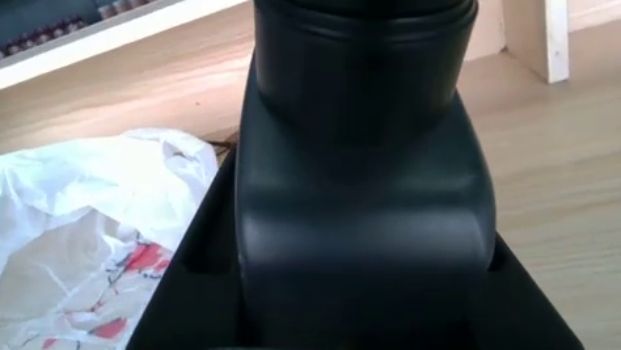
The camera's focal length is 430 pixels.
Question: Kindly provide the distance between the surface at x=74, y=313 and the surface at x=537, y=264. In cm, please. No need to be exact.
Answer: 35 centimetres

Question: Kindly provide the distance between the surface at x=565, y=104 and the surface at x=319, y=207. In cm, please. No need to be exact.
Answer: 39 centimetres

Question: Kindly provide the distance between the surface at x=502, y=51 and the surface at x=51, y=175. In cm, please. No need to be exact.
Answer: 50 centimetres

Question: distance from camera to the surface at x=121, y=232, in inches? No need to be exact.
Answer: 17 inches

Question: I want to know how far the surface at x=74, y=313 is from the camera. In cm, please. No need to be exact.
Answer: 36 centimetres

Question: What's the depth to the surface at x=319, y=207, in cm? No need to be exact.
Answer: 6 centimetres

